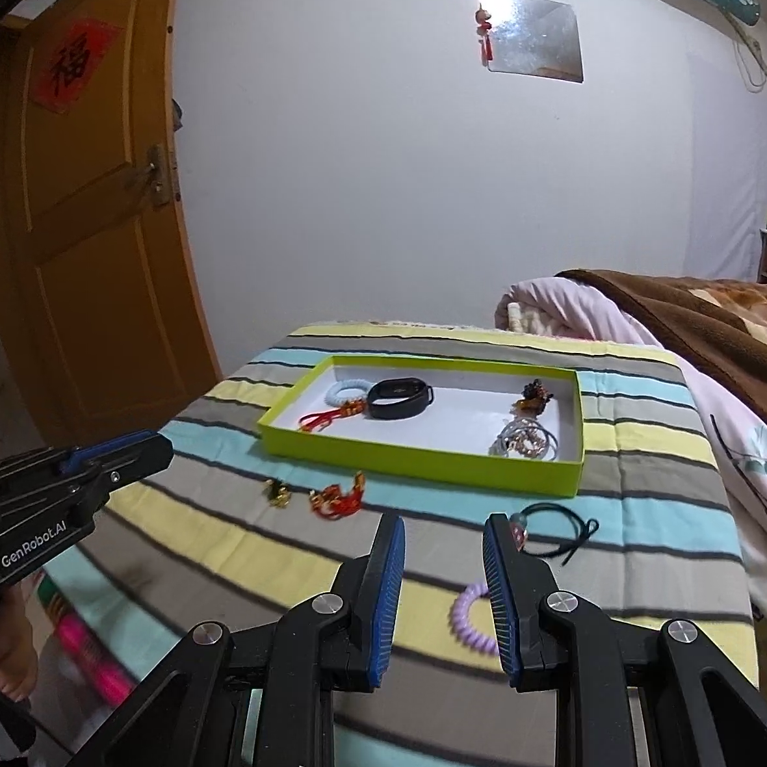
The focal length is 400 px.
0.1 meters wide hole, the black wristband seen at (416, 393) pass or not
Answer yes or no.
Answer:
yes
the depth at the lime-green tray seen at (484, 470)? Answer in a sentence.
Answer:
It's roughly 0.293 meters from the lens.
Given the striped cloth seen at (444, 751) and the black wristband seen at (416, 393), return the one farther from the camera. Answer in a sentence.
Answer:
The more distant is the black wristband.
